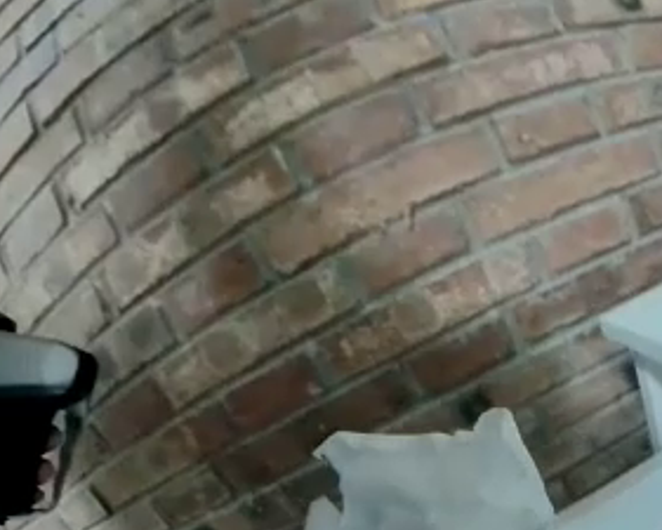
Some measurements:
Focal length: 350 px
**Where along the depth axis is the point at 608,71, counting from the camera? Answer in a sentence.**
Along the camera's viewing axis, the point at 608,71 is 29.7 cm out.

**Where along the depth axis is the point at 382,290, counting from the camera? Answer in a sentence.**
Along the camera's viewing axis, the point at 382,290 is 34.2 cm out.

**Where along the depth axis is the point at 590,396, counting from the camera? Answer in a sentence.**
Along the camera's viewing axis, the point at 590,396 is 31.0 cm out.

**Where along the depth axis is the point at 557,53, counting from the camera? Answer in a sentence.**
Along the camera's viewing axis, the point at 557,53 is 30.6 cm out.

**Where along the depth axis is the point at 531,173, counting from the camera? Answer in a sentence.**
Along the camera's viewing axis, the point at 531,173 is 31.6 cm out.

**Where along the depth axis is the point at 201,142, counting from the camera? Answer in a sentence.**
Along the camera's viewing axis, the point at 201,142 is 36.3 cm out.

